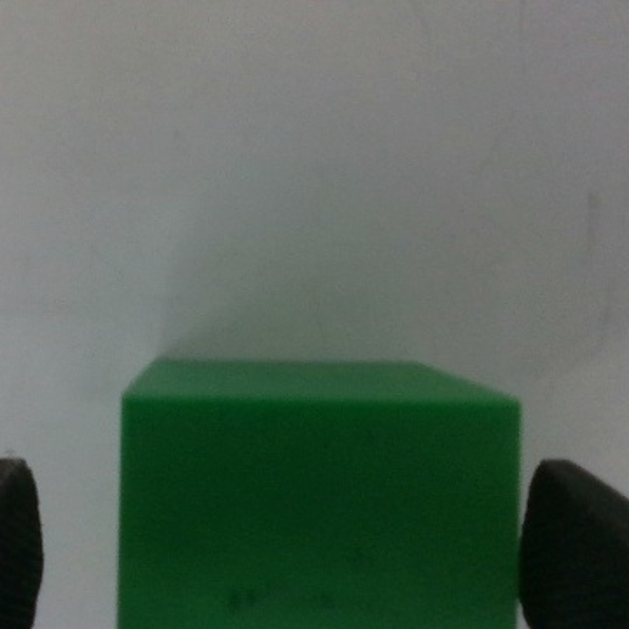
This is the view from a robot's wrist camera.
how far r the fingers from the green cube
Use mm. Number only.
20

